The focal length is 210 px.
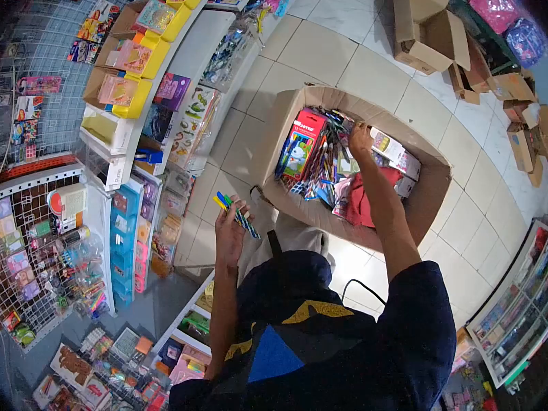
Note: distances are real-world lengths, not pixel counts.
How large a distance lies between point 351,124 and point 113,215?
1.143m

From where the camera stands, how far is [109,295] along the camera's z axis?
82.8 cm

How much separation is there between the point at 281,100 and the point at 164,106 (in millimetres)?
618

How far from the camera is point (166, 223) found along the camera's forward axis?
4.437 feet

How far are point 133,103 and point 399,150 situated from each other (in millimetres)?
907

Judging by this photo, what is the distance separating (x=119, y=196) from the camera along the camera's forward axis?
79.5 cm

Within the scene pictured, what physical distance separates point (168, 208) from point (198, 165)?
1.231ft

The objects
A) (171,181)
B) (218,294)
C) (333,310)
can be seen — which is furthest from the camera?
(171,181)

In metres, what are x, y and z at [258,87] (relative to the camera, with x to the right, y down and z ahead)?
(-0.096, -0.730, 1.160)

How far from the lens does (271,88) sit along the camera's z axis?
1.143 m

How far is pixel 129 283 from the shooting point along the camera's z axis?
3.277ft

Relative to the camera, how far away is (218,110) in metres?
1.085

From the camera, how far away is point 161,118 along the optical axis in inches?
32.77

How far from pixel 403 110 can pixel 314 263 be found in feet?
3.889

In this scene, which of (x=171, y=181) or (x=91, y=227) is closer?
(x=91, y=227)

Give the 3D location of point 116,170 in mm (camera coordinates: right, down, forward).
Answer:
(-609, -138, 640)

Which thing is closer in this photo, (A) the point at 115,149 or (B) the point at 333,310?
(B) the point at 333,310

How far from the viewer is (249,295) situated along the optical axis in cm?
45.2

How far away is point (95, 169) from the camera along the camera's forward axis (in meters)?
0.595

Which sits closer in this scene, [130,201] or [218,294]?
[218,294]

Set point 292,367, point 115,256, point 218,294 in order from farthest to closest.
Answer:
point 115,256 > point 218,294 > point 292,367

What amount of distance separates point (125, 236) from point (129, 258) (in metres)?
0.171

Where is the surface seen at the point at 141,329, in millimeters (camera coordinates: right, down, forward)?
(-846, 792, 981)
